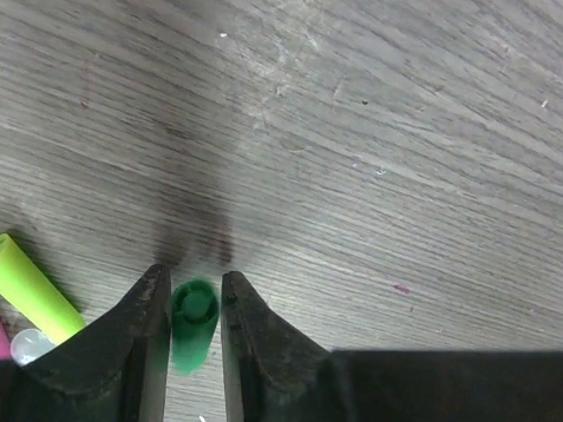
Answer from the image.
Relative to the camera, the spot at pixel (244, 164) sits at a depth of 12.8 centimeters.
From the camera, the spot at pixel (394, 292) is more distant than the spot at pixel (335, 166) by 4.3 centimeters.
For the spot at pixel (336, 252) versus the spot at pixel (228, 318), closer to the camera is the spot at pixel (228, 318).
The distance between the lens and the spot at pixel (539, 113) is 14.0 centimeters.
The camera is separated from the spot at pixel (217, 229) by 14.0 centimeters.
